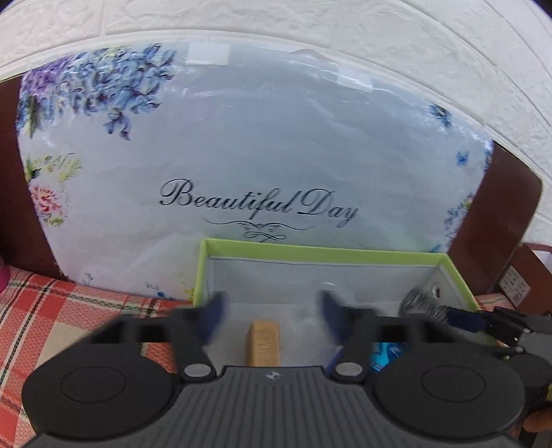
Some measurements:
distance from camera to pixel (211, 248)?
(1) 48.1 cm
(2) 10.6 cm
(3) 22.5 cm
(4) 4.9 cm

(3) 22.5 cm

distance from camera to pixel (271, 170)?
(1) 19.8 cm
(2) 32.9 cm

(1) 19.8 cm

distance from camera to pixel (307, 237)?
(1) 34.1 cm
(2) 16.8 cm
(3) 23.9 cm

(3) 23.9 cm

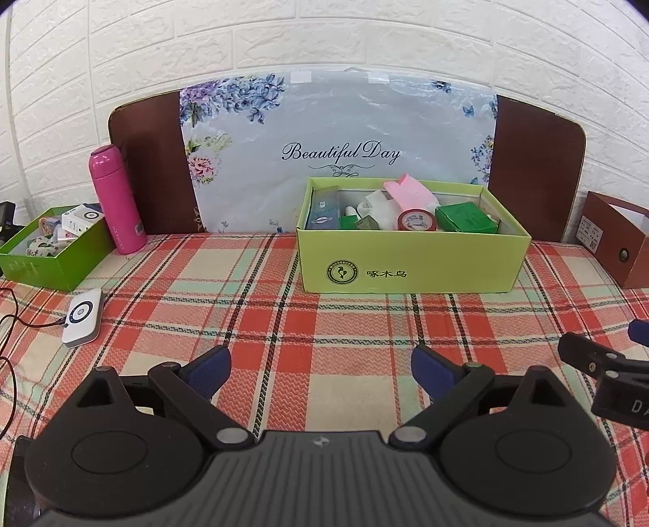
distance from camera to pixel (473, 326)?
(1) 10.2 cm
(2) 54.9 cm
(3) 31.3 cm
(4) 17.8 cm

(3) 31.3 cm

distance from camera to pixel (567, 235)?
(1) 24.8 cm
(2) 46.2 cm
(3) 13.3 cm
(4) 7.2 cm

(2) 46.2 cm

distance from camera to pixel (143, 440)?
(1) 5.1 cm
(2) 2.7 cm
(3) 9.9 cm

(1) 5.1 cm

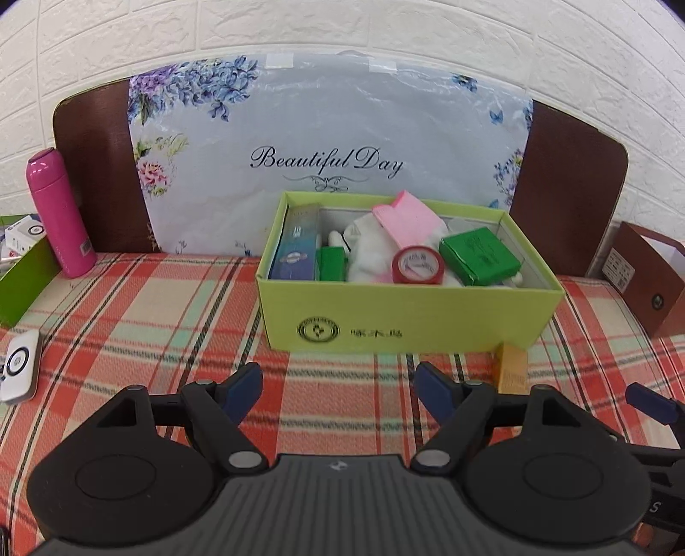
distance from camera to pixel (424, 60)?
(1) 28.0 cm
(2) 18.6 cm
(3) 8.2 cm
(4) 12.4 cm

(1) 28.0 cm

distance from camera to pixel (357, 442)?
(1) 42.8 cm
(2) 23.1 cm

(2) 23.1 cm

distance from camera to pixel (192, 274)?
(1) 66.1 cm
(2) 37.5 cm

(2) 37.5 cm

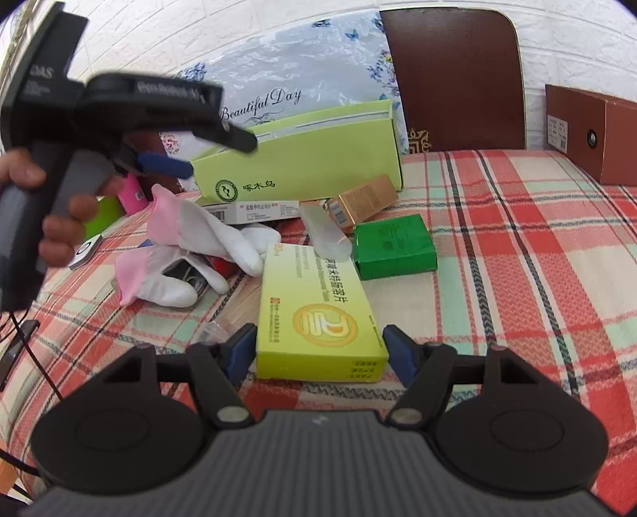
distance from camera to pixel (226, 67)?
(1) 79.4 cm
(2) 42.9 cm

(2) 42.9 cm

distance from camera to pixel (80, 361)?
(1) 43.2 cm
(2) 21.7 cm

(2) 21.7 cm

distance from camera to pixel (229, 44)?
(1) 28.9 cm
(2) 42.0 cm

(2) 42.0 cm

